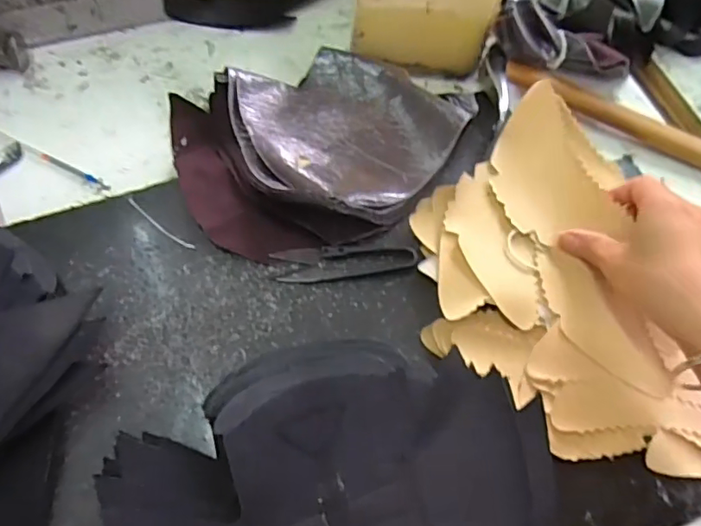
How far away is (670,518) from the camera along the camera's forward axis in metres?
0.34

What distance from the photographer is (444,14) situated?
17.82 inches

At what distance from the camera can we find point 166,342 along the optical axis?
1.189 feet

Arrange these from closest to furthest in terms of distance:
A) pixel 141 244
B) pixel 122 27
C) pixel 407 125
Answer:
pixel 141 244, pixel 407 125, pixel 122 27

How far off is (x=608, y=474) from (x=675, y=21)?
421 mm

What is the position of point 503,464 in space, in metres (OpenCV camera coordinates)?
(0.079, 0.104, 0.288)

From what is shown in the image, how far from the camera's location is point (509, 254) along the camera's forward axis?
15.36 inches

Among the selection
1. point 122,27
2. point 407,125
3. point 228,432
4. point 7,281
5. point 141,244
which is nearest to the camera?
point 228,432

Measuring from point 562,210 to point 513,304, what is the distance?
83 mm

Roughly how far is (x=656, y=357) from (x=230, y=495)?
279 millimetres

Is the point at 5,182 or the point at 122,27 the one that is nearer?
the point at 5,182

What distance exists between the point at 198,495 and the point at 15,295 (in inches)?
6.89

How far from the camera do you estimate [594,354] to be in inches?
14.40

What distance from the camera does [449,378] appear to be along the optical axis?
319mm

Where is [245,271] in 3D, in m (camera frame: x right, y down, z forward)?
(-0.073, 0.006, 0.386)

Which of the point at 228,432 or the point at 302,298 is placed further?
the point at 302,298

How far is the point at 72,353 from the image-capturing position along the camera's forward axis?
1.066ft

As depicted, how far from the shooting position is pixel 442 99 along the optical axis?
43.7 cm

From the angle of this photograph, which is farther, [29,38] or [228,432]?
[29,38]

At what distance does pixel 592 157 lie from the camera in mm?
411

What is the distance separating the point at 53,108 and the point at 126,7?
0.365 ft

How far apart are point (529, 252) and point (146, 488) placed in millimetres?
282

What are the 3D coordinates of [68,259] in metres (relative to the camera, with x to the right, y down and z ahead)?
(-0.192, -0.002, 0.379)
